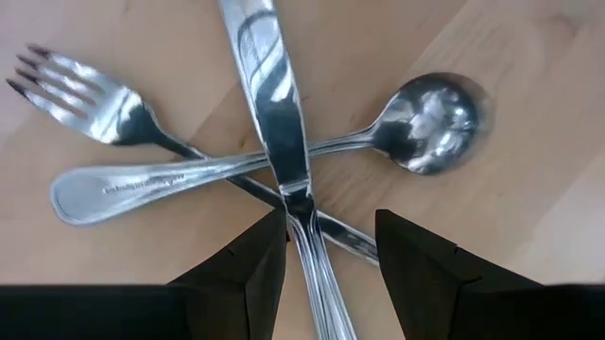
1. Suppose the spoon at pixel 431,123 moved straight down the image without any sideways drift. Would it end up in the right half of the frame? Answer in JSON.
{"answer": "yes"}
2. To make space for a caption beside the spoon at pixel 431,123, away from the slim utensil handle at pixel 95,192, should the image be padded on the right or left edge? Answer in JSON.
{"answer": "right"}
3. Reading the photo row by row from the bottom, which of the slim utensil handle at pixel 95,192 or the fork at pixel 93,104 would you reach first? Answer in JSON.
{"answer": "the slim utensil handle"}
4. Judging by the camera image, is 'the gripper is not to the right of the fork at pixel 93,104' true or false? Answer in JSON.
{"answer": "false"}
5. Does the slim utensil handle at pixel 95,192 appear somewhere other than right of the photo's centre? Answer in JSON.
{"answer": "yes"}
